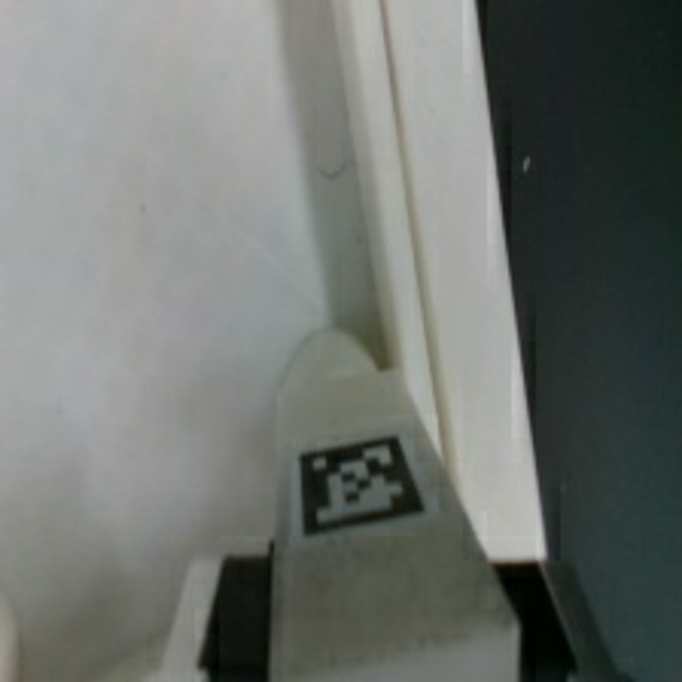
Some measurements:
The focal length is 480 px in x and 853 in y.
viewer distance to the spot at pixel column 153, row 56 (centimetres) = 12.5
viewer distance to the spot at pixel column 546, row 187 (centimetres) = 15.0
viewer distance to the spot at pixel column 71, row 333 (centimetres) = 13.1
